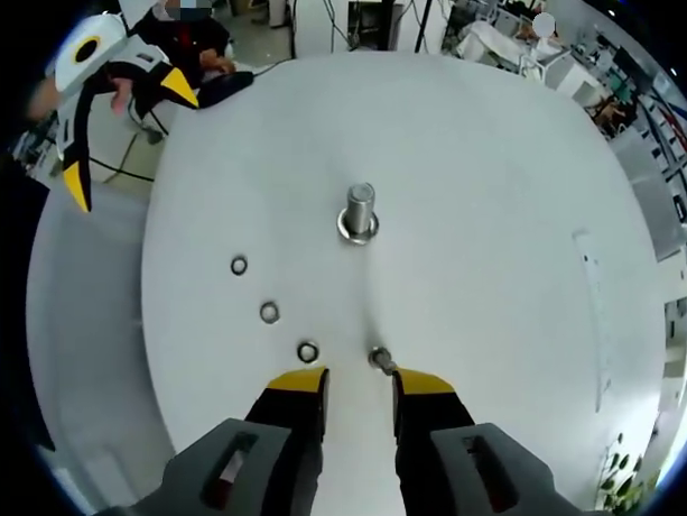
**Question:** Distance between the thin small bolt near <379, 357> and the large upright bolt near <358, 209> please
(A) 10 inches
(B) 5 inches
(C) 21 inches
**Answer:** (B)

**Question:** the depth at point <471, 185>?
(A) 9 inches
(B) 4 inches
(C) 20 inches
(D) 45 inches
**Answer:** (A)

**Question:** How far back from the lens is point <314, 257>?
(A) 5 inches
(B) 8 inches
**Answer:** (B)

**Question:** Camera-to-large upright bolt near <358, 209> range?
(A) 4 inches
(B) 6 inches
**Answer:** (B)

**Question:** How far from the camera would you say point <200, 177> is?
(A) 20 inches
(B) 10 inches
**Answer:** (B)

